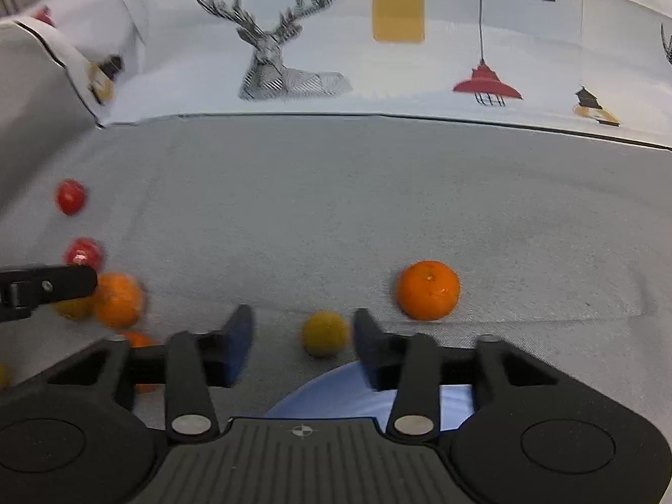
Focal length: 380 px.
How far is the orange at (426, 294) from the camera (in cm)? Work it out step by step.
Actual span ≈ 3.6 cm
Edges: (425, 321), (429, 260)
Apparent span = sqrt((429 - 425)^2 + (321 - 260)^2) = 61 px
Distance from the camera = focal length * actual span / apparent span = 380 * 3.6 / 61 = 22.4 cm
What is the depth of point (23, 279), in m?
0.13
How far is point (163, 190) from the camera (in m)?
0.32
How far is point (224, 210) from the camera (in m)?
0.29
